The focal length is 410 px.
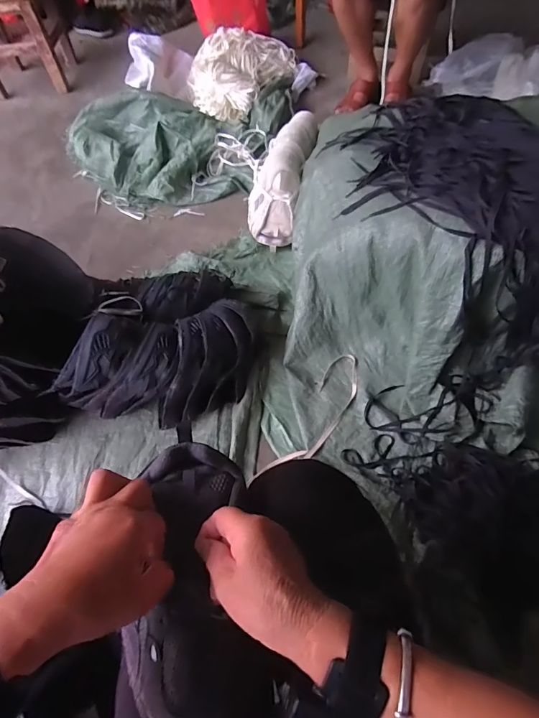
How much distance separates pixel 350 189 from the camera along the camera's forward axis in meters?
0.828

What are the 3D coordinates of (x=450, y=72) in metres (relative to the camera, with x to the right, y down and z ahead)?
(0.563, -0.891, 1.267)

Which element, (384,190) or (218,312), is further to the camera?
(218,312)

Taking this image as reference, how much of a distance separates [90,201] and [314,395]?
3.399 ft

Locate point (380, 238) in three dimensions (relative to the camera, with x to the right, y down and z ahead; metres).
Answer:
(0.209, -0.228, 0.769)

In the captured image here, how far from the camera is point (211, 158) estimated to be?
4.306 feet

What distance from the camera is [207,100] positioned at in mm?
1521

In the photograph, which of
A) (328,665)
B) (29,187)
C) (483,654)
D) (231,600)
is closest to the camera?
(328,665)

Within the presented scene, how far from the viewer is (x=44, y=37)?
1.600 metres

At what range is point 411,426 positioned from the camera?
840mm

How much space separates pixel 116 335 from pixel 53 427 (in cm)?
28.2

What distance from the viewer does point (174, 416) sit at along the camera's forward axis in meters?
0.824

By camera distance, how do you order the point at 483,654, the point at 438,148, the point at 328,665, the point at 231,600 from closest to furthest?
the point at 328,665 → the point at 231,600 → the point at 483,654 → the point at 438,148

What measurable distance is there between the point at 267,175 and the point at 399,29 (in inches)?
26.07

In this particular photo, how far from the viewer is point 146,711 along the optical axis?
32.9 cm

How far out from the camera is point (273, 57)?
1573 millimetres

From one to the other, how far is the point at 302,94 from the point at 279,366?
1279mm

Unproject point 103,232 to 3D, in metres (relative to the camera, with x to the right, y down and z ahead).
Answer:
(-0.504, -0.384, 1.243)

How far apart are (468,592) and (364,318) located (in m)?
0.541

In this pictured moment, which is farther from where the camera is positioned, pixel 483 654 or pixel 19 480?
pixel 19 480

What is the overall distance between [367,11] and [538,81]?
1.861 ft

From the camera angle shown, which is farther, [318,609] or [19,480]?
[19,480]

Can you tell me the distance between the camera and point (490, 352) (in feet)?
2.835
